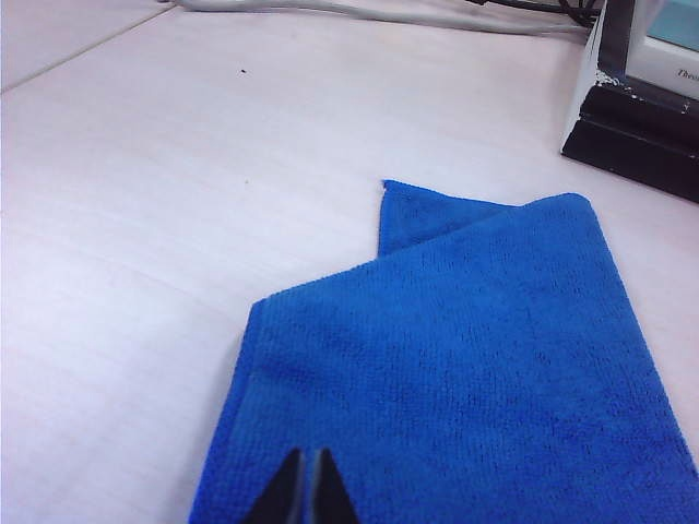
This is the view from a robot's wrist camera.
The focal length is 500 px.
Of the pair pixel 351,314 and pixel 644,56, the one farther out is pixel 644,56.
Pixel 66,451 and pixel 247,52 differ in depth, and the closer of them is pixel 66,451.
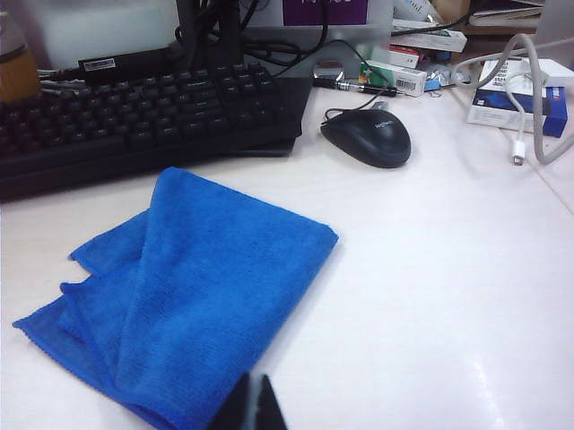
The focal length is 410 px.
Of the pair the keyboard near 135,116 and pixel 459,19, the one farther out is pixel 459,19.
Pixel 325,297 and pixel 506,361 differ in depth, and the closer of them is pixel 506,361.
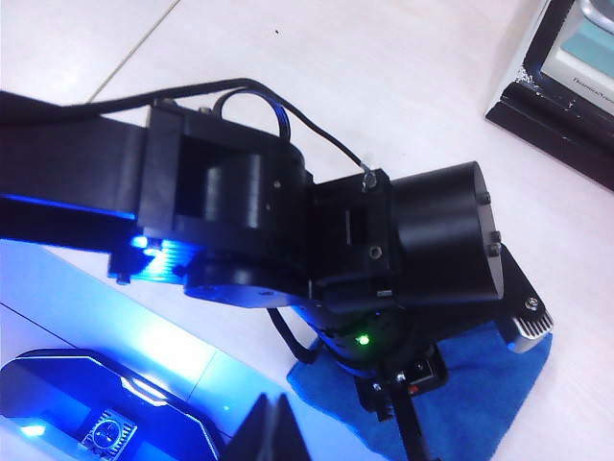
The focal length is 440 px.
Of the pair the rag near 490,379 and pixel 322,39, the one farther out is pixel 322,39.
Pixel 53,278 and pixel 540,400 differ in depth, and the closer of them is pixel 540,400.
